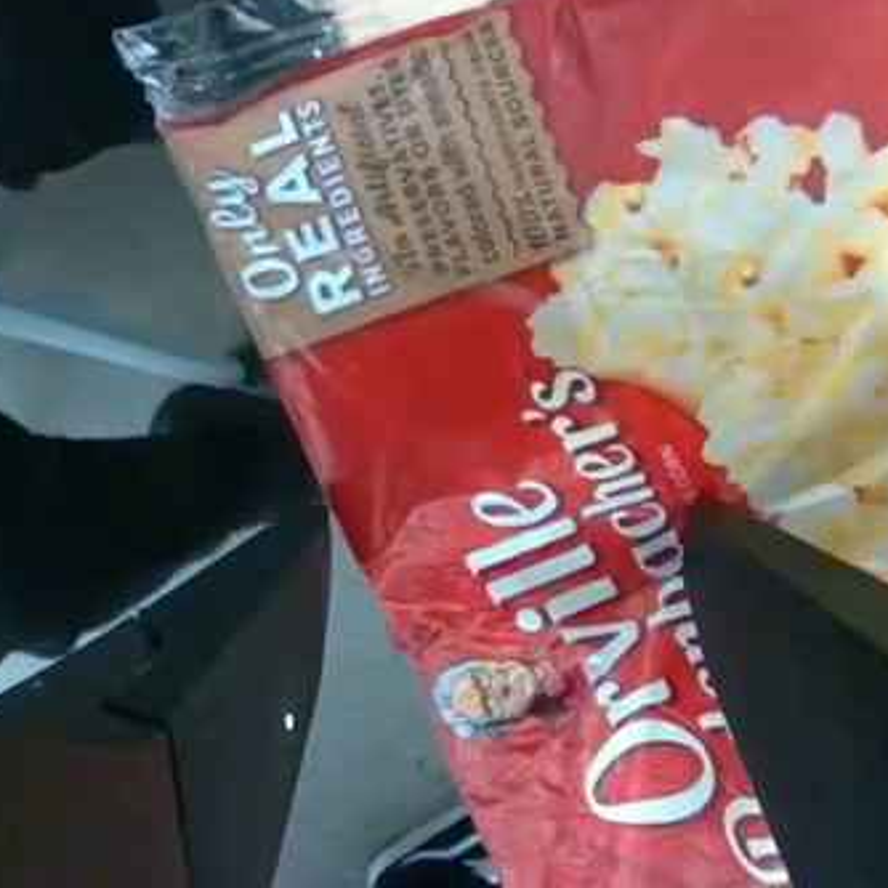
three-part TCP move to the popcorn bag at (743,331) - Right 2.5 centimeters; up 2.7 centimeters; forward 0.4 centimeters.
